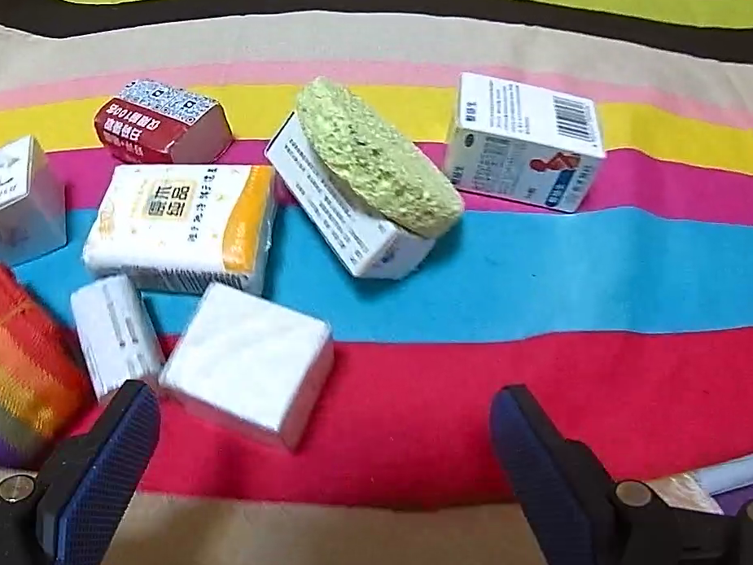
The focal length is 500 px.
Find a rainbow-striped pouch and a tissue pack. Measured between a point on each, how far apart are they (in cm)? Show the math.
Rainbow-striped pouch: pixel (5, 372), depth ≈ 15.1 cm
Tissue pack: pixel (183, 227), depth ≈ 18.7 cm
Difference across the image ≈ 8.1 cm
Depth difference = 18.7 − 15.1 = 3.6 cm
Straight-line distance = √(difference across the image² + depth difference²) = √(8.1² + 3.6²) = 8.9 cm
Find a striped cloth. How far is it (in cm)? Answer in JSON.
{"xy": [575, 275], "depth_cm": 19.8}
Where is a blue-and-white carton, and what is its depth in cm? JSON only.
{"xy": [527, 141], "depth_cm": 19.1}
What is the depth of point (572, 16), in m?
0.319
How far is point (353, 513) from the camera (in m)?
0.153
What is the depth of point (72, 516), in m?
0.067
